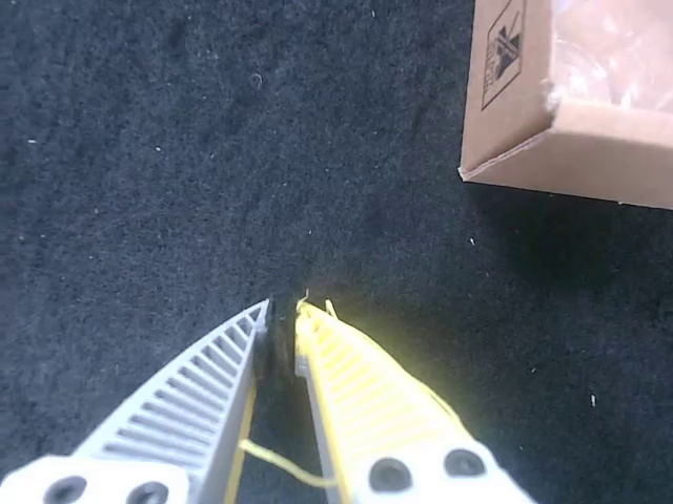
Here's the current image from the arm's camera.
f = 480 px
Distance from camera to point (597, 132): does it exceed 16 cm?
no

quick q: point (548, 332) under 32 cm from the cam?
yes

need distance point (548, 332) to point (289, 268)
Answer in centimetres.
The distance from point (548, 332) to point (289, 268) is 7.8 cm.

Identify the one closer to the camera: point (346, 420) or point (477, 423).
Between point (477, 423) and point (346, 420), the nearer to the camera turns out to be point (346, 420).

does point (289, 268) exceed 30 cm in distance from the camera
no

